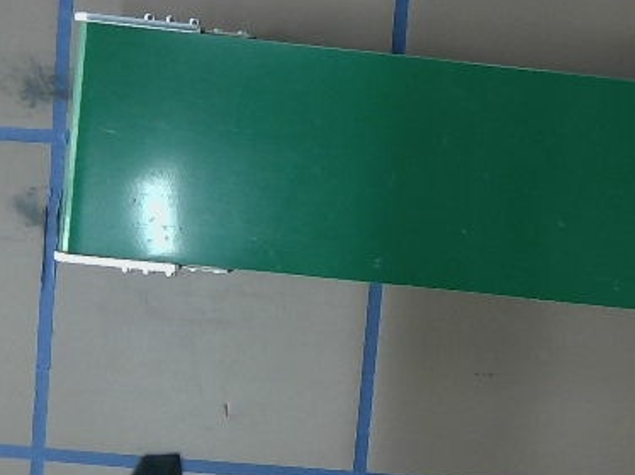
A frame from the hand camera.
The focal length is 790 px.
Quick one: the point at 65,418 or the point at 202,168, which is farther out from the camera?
The point at 65,418
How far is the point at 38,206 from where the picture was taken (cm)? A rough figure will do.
59 cm
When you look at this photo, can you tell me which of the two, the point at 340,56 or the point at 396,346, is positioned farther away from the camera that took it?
The point at 396,346
